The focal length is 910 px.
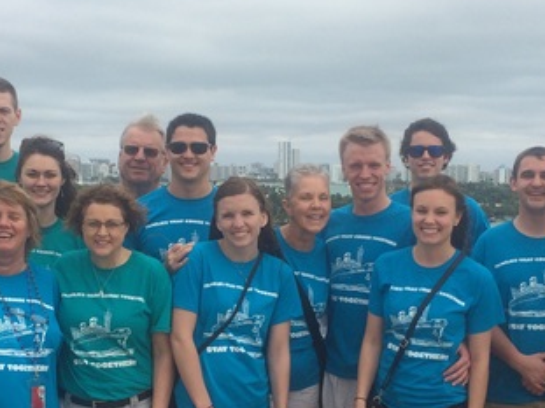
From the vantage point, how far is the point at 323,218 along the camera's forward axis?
284cm

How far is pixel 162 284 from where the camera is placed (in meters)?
2.65

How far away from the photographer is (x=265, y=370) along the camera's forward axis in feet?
8.89

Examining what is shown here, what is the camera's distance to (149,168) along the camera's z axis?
3208 mm

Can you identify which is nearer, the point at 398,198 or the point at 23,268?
the point at 23,268

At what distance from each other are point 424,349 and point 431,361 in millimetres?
40

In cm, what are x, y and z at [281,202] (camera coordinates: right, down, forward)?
(3, 0, 312)

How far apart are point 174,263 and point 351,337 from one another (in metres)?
0.62

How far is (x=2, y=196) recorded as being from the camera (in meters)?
2.48

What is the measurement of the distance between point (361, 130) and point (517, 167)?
0.51 meters

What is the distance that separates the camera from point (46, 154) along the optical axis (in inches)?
111

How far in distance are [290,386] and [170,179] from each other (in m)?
0.80

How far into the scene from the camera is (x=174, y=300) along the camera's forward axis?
2647 millimetres

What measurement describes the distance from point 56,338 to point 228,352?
1.61ft

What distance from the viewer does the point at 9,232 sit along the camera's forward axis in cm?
247

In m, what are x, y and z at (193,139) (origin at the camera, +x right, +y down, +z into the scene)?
(-0.25, -0.20, 2.96)

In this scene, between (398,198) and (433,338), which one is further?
(398,198)

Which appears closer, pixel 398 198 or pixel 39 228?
pixel 39 228

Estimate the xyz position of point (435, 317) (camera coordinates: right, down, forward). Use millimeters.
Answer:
(467, 327, 2601)

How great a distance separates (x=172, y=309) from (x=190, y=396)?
26 centimetres

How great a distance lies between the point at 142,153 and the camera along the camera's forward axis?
10.5 ft
